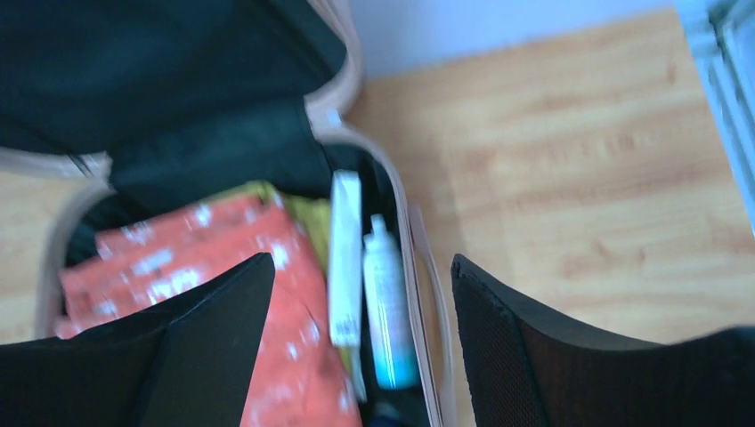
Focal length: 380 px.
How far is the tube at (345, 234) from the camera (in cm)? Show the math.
True span ≈ 17.2 cm
Edge pixels: (345, 171), (345, 346)
Apparent span = 346 - 171 = 175 px
Depth = focal length * true span / apparent span = 380 * 17.2 / 175 = 37.3 cm
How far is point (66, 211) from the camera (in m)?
0.44
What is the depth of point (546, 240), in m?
0.42
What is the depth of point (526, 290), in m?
0.41
